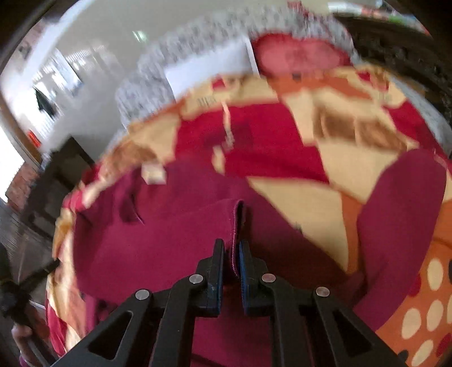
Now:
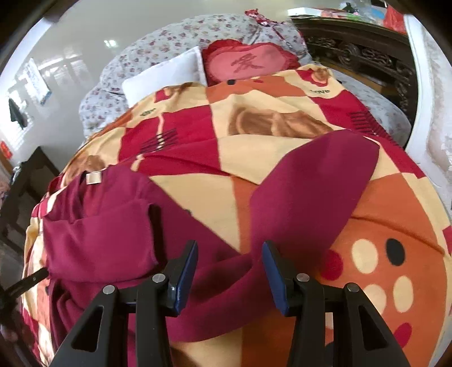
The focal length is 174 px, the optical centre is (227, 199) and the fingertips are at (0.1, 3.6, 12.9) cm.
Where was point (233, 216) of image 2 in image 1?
[342, 234]
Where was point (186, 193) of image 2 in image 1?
[293, 205]
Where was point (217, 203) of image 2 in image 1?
[327, 218]
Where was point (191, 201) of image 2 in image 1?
[300, 216]
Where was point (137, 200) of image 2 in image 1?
[228, 206]
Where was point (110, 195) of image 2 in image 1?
[184, 199]
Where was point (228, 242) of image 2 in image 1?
[338, 263]
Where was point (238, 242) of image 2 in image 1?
[347, 262]
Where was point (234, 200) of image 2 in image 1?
[342, 215]
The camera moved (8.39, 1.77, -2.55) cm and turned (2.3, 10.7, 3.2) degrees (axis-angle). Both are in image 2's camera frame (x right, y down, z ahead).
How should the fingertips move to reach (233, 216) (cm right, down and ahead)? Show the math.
Match in image 1: (342, 234)
Lens distortion: too large to triangulate
Estimated depth ≈ 18.8 cm
Right of the camera = (x − centre x) × depth / focal length = (233 − 227) × 18.8 / 174 = 0.6 cm
Down from the camera = (y − centre y) × depth / focal length = (216 − 199) × 18.8 / 174 = 1.8 cm
Offset = (right, down, depth) − fingertips = (0.6, 1.8, 18.8) − (0.1, 3.6, 12.9) = (0.5, -1.8, 5.9) cm
Between the fingers? no
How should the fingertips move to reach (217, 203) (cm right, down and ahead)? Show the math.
Match in image 1: (327, 218)
Lens distortion: too large to triangulate
Estimated depth ≈ 19.6 cm
Right of the camera = (x − centre x) × depth / focal length = (217 − 227) × 19.6 / 174 = -1.1 cm
Down from the camera = (y − centre y) × depth / focal length = (203 − 199) × 19.6 / 174 = 0.5 cm
Offset = (right, down, depth) − fingertips = (-1.1, 0.5, 19.6) − (0.1, 3.6, 12.9) = (-1.2, -3.1, 6.7) cm
Between the fingers? no
